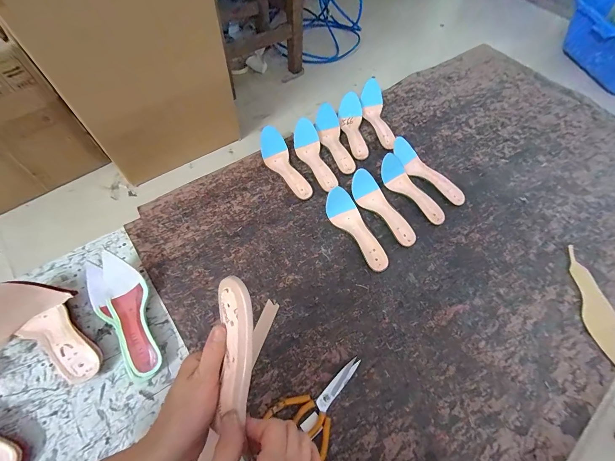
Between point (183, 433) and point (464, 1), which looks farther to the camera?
point (464, 1)

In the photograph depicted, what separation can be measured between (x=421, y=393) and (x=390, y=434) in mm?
92

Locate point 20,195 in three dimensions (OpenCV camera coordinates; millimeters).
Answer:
(-658, -80, 622)

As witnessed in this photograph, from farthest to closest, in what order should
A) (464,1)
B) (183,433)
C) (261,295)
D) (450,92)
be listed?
1. (464,1)
2. (450,92)
3. (261,295)
4. (183,433)

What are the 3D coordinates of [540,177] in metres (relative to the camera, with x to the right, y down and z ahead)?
(0.681, -0.155, 0.793)

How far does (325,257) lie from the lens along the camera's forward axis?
630 mm

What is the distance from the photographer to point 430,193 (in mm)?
740

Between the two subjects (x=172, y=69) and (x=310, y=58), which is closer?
(x=172, y=69)

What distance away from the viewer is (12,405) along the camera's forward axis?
466 millimetres

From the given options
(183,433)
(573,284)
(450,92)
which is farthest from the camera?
(450,92)

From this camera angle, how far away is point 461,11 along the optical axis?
66.56 inches

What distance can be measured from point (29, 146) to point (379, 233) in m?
0.795

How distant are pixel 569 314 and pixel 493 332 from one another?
191 mm

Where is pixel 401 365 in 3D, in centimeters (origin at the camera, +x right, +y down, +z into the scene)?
(18.1, 26.1, 52.5)

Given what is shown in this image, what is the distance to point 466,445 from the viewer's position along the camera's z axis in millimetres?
472

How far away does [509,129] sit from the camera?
2.955 ft

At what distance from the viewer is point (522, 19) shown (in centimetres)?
164.8

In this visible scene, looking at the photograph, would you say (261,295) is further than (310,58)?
No

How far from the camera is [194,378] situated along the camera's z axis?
27.3 centimetres

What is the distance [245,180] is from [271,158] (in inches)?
3.84

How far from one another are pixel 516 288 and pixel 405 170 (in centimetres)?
38.7

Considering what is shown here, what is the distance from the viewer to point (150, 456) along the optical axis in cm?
24.3

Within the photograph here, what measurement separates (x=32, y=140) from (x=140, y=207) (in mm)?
236
